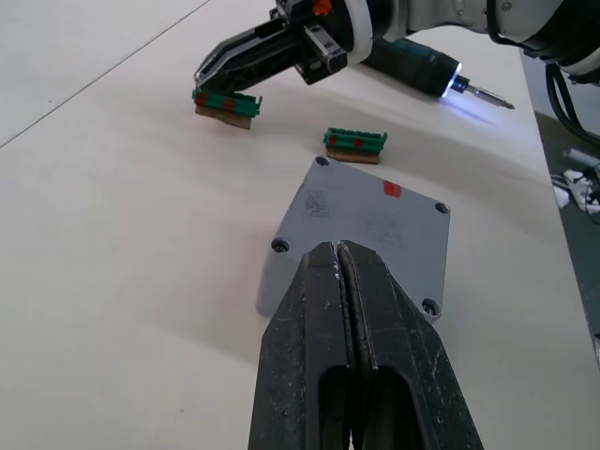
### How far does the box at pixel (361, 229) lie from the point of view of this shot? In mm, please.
165 mm.

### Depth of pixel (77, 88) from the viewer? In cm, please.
26 cm.

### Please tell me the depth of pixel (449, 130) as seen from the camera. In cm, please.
33 cm.

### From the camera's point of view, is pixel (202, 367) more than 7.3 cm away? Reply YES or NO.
YES.

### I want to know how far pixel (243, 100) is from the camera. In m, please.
0.25 m.

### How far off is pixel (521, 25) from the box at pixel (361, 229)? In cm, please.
17 cm.

